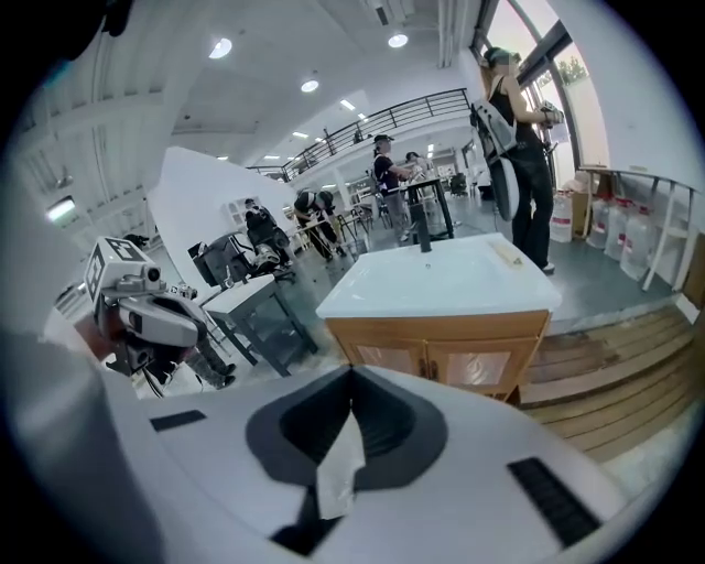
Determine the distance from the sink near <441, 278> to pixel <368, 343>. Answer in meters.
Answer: around 0.28 m
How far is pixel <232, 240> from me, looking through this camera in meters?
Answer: around 2.13 m
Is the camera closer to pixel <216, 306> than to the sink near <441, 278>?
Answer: no
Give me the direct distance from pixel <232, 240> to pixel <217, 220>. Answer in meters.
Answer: around 1.45 m
